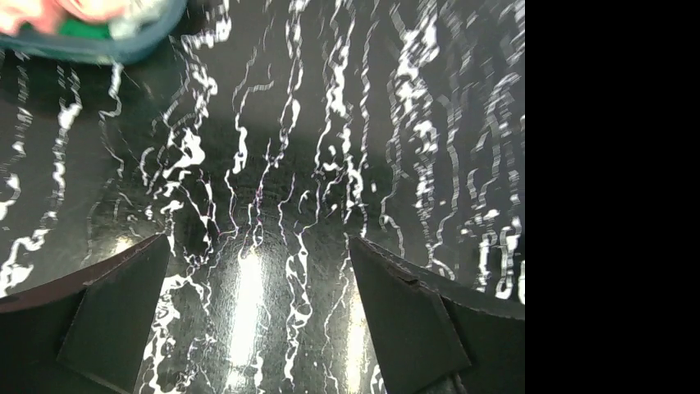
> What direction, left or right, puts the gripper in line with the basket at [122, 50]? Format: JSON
{"result": "left"}
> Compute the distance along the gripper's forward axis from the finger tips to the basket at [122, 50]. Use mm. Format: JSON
{"result_mm": 190}
